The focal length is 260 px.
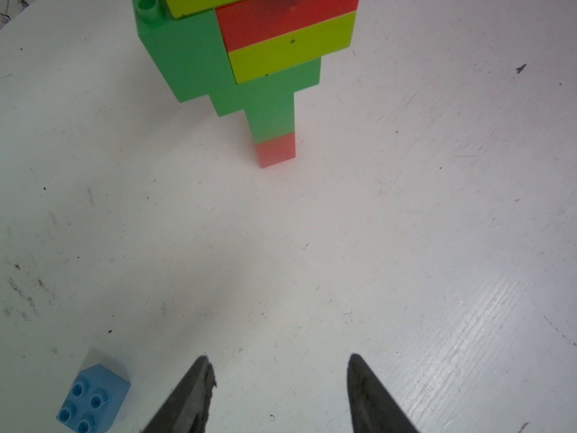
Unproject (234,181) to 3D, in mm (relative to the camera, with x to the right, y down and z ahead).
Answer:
(-48, -28, 232)

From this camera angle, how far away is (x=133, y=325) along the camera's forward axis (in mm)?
208

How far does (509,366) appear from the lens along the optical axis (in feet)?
0.636

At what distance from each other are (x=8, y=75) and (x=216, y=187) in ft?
0.845

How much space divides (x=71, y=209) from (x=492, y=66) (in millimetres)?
401

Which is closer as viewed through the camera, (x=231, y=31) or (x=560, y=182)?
(x=231, y=31)

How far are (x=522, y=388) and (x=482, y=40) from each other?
0.277m

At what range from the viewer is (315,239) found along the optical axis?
21.9 centimetres

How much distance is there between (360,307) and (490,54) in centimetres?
24.9

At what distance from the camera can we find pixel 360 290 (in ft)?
0.685

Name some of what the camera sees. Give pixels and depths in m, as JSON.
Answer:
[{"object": "small blue lego brick", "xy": [93, 402], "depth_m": 0.178}]

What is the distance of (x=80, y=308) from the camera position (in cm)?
21.2

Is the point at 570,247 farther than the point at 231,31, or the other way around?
the point at 570,247

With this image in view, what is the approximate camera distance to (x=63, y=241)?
0.741ft

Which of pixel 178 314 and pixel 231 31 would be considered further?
pixel 178 314

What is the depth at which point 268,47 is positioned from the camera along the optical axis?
0.360 ft

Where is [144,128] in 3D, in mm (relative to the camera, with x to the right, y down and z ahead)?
(-137, -77, 248)

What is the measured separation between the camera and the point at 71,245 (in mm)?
225
